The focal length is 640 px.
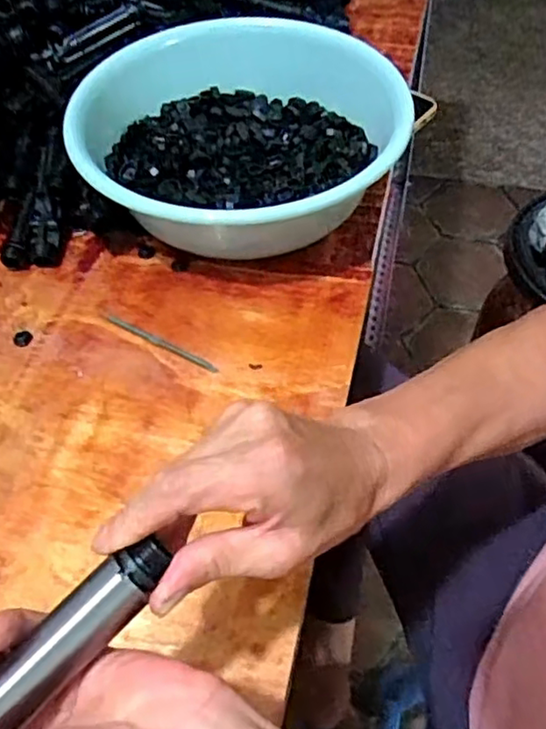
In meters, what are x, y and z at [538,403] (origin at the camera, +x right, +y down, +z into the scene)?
(0.160, 0.024, 0.380)

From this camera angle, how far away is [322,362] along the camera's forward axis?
1.668 ft

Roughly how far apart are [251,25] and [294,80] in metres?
0.067

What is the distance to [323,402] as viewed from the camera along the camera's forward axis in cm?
48.6

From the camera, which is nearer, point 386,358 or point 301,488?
point 301,488

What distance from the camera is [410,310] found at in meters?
1.367

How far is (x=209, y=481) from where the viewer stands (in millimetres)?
261

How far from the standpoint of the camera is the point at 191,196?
57.2 centimetres

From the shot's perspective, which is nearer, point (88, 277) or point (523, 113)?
point (88, 277)

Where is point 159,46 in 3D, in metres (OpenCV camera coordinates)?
(-0.112, -0.316, 0.627)

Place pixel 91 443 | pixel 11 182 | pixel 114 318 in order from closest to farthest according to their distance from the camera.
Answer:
1. pixel 91 443
2. pixel 114 318
3. pixel 11 182

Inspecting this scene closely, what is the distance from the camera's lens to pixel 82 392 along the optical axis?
496mm

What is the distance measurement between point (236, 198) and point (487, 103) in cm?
146.8

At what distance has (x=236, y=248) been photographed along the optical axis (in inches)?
21.20

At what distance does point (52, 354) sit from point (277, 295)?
0.193 meters

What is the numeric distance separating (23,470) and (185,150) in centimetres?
33.9

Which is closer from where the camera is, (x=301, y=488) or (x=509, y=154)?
(x=301, y=488)

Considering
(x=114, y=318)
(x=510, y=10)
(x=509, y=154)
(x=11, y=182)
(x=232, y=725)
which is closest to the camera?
(x=232, y=725)

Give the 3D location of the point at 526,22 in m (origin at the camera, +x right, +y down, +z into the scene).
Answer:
(0.798, -1.077, 1.958)

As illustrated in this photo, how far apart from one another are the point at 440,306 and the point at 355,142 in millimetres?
823

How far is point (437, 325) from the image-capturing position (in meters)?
1.342

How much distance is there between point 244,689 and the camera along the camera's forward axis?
37.5 centimetres

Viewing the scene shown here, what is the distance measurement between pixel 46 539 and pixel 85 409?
0.100 metres
